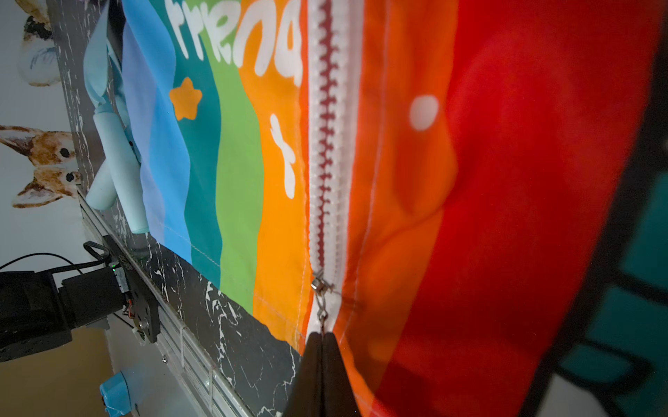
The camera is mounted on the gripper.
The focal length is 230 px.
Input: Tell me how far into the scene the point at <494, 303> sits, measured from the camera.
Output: 70 mm
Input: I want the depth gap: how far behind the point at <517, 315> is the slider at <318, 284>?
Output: 26 mm
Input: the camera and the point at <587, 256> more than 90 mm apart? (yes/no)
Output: no
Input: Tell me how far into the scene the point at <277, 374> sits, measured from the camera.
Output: 156 mm
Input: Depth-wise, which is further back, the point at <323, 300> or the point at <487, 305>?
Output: the point at <323, 300>
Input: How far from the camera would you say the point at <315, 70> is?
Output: 69 mm
